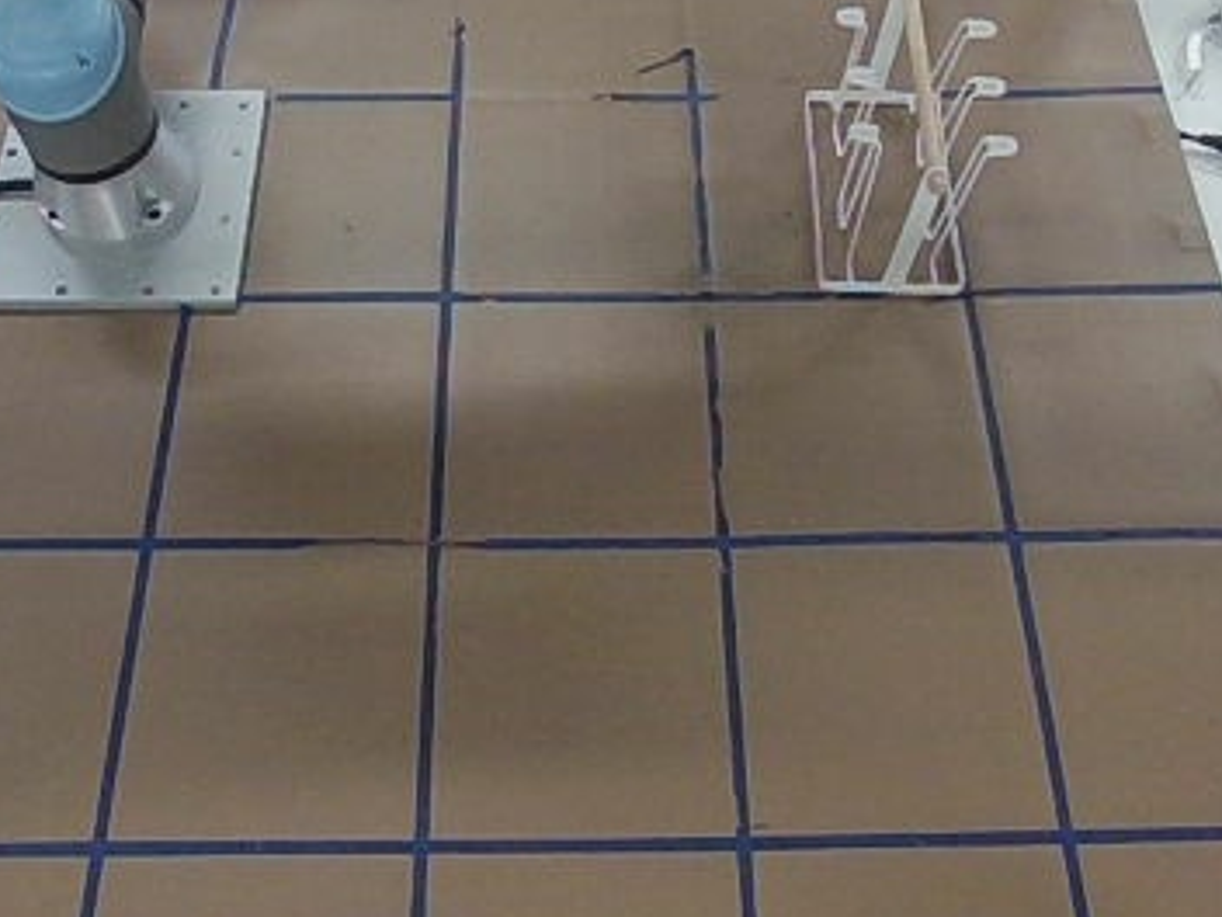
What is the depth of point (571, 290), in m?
1.185
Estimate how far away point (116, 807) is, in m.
0.961
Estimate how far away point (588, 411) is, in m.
1.124
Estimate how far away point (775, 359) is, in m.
1.148
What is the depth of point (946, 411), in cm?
111.9
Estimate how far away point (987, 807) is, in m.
0.954
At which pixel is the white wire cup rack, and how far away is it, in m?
(897, 161), 1.234 m
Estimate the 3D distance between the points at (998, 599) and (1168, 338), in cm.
30.9
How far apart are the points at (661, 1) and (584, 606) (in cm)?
66.9
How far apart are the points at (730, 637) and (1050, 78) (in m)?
0.681
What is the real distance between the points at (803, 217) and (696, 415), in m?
0.238
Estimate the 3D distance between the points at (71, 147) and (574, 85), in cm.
49.3
